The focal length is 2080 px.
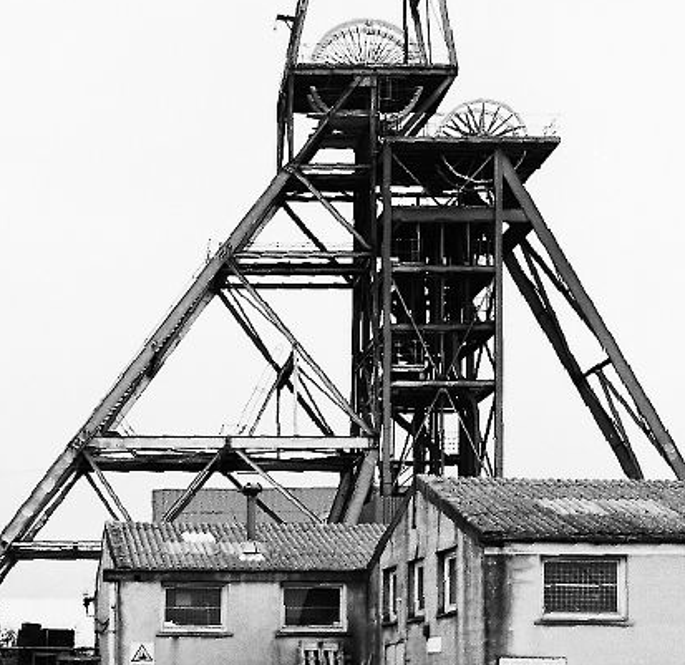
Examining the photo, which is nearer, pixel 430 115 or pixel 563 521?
pixel 563 521

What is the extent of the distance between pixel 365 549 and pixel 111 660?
5639 millimetres

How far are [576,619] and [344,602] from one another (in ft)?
39.0

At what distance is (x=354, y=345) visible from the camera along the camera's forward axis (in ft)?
227

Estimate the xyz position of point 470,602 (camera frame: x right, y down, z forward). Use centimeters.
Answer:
(189, 401, 3070)

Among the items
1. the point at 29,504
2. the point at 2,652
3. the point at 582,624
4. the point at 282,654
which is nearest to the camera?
the point at 582,624

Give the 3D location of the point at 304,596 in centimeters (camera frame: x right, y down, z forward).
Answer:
(-75, 520, 4088)

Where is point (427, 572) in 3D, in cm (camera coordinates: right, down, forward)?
(141, 401, 3459)

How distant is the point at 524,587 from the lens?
2958 centimetres

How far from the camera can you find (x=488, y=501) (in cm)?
3275

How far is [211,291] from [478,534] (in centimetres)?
3592

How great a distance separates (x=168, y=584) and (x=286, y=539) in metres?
4.03

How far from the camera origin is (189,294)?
64360 mm

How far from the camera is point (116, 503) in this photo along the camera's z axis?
62.3 meters

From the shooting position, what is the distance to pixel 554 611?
2978 cm

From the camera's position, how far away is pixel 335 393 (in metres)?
63.8

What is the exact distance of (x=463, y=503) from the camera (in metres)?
32.4

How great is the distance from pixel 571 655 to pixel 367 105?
129 feet

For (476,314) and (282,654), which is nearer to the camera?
(282,654)

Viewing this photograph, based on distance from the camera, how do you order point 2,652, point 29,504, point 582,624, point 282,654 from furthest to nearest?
point 29,504 > point 2,652 > point 282,654 > point 582,624

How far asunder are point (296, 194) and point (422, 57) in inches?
235

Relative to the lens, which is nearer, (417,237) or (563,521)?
(563,521)

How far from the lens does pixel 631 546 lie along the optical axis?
98.2 ft
